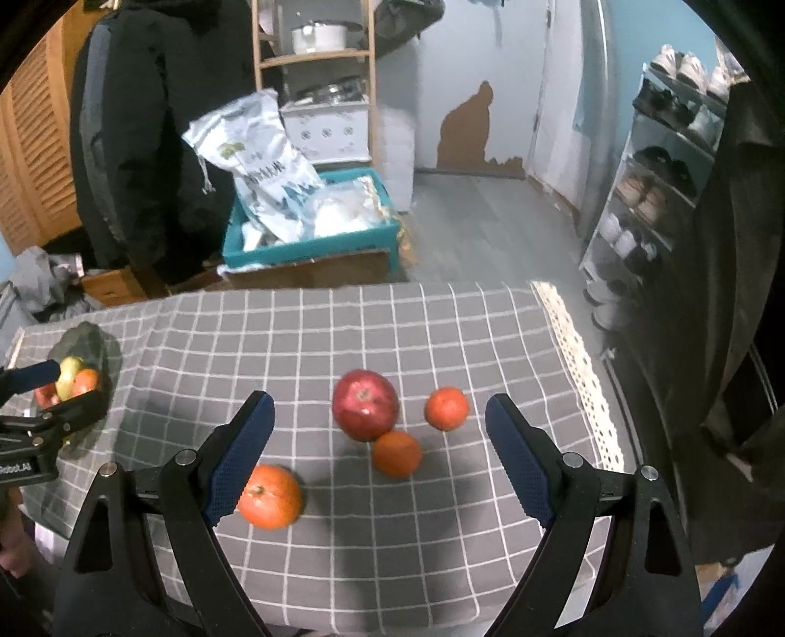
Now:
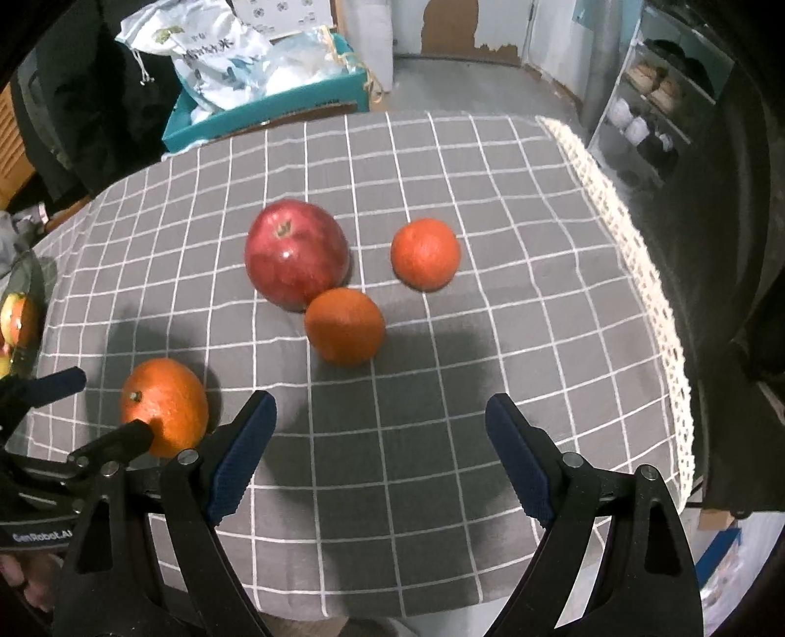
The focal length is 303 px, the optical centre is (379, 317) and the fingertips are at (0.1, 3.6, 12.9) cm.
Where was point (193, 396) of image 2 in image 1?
[294, 492]
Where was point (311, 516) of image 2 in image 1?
[366, 565]
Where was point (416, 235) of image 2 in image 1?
[443, 400]
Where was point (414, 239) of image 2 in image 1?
[442, 403]
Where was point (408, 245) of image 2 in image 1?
[438, 406]
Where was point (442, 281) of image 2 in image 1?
[456, 425]
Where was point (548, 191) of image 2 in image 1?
[533, 352]
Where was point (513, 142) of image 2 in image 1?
[511, 313]
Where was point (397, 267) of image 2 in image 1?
[429, 417]
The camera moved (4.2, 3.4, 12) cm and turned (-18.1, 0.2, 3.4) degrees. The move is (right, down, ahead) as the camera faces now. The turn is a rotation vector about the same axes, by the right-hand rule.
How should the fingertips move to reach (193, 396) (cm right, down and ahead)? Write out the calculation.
Same point in image 1: (294, 492)
Lens distortion: too large to triangulate
Estimated depth ≈ 14.9 cm
Right of the camera ≈ -10.9 cm
Down from the camera ≈ 4.6 cm
From the fingertips = (right, down, depth) - fingertips = (-10.9, 4.6, 14.9) - (0.1, 3.6, 12.9) = (-11.0, 1.0, 2.0) cm
Would the fingertips close on that exact spot? no
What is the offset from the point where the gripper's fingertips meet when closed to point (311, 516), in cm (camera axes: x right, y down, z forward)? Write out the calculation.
Same point in image 1: (366, 565)
Lens distortion: too large to triangulate
Estimated depth ≈ 14.0 cm
Right of the camera ≈ -3.8 cm
Down from the camera ≈ 11.2 cm
From the fingertips = (right, down, depth) - fingertips = (-3.8, 11.2, 14.0) - (0.1, 3.6, 12.9) = (-3.9, 7.6, 1.1) cm
Would the fingertips close on that exact spot? no
